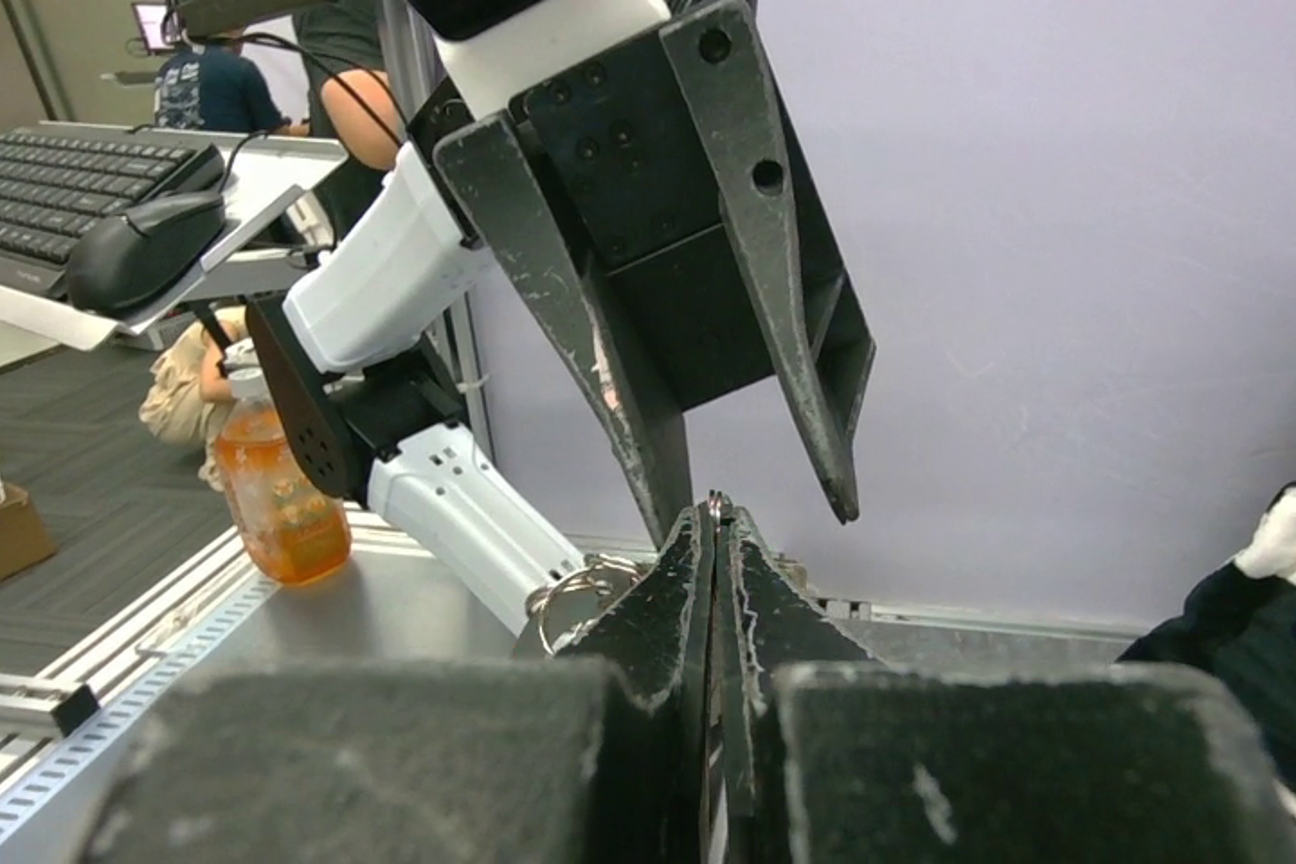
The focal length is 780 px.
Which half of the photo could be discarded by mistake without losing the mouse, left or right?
right
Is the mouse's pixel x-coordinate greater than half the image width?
no
